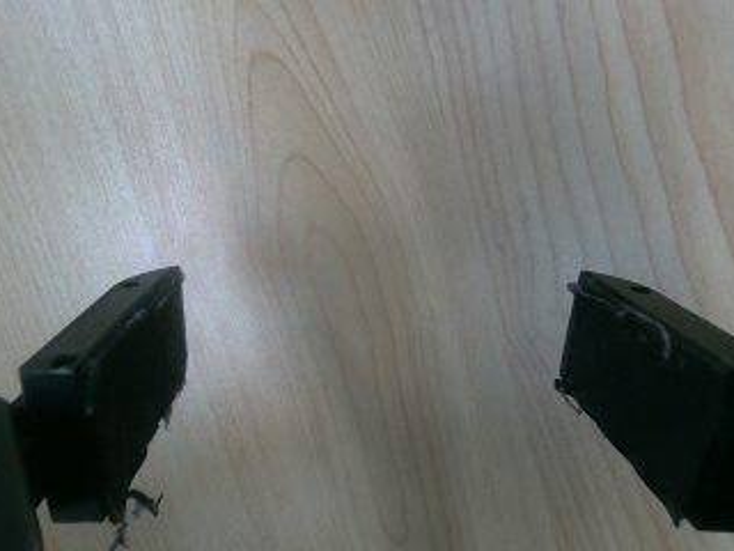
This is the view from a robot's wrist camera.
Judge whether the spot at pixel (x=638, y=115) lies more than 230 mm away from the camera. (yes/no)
no
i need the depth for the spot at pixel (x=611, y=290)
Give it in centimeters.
9.3 cm
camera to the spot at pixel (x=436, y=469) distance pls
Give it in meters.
0.161 m
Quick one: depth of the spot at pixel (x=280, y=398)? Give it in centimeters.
15.2 cm
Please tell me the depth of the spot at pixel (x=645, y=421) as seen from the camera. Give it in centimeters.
8.3 cm
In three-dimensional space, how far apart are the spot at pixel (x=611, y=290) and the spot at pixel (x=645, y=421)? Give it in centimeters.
2.3 cm
